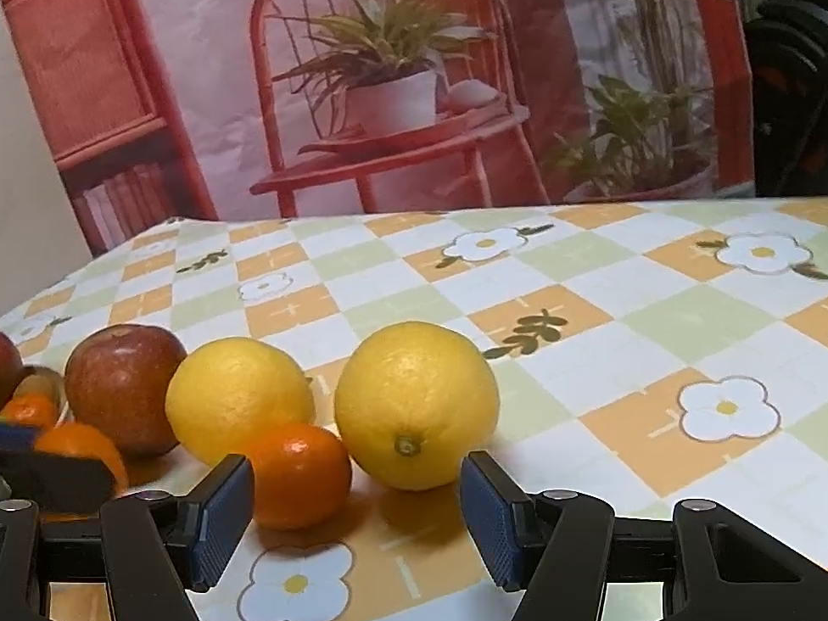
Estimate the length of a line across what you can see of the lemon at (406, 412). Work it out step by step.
Physical span: about 5.3 cm
Opposite edges: (362, 466), (467, 339)
Span in the image = sqrt((467 - 362)^2 + (466 - 339)^2) = 165 px
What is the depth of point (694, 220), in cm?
35.2
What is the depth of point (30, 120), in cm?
108.2
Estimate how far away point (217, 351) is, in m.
0.24
